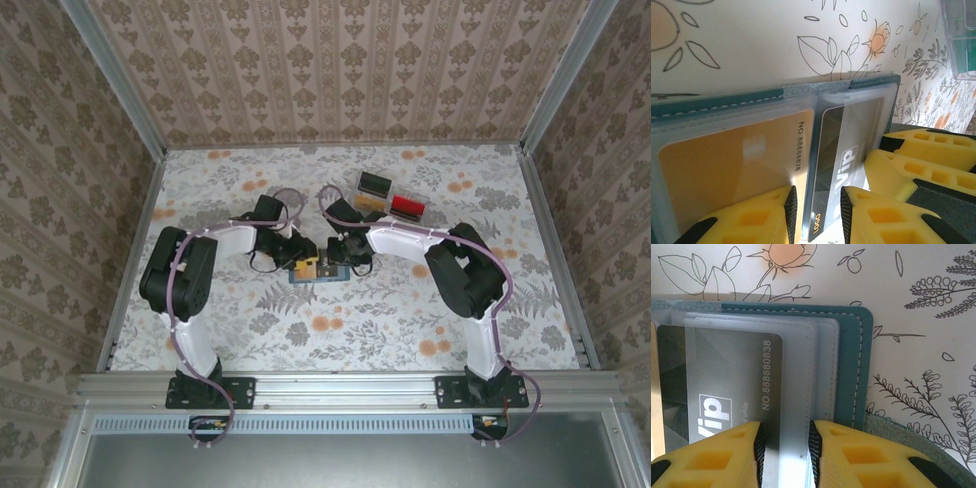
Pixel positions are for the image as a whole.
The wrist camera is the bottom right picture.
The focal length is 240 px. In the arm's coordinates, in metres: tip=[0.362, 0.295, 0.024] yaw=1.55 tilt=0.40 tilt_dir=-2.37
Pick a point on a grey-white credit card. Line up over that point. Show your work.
Grey-white credit card: at (728, 365)
Where the gripper would land: (788, 431)
Error right in the picture ≈ -0.022 m
Error up in the picture ≈ 0.027 m
Picture right, in the arm's axes = (cos(yaw), sin(yaw)) = (cos(1.55), sin(1.55)) = (0.021, 1.000)
Picture up, in the arm's axes = (-sin(yaw), cos(yaw)) = (-1.000, 0.021)
Move = error right × picture right + error up × picture up = -0.022 × (0.021, 1.000) + 0.027 × (-1.000, 0.021) = (-0.027, -0.021) m
Target = tip + move = (0.362, 0.295) + (-0.027, -0.021) = (0.335, 0.274) m
Length of the move = √((-0.027)² + (-0.021)²) = 0.034 m
Already lined up (within 0.02 m)? 0.034 ≥ 0.02, so no
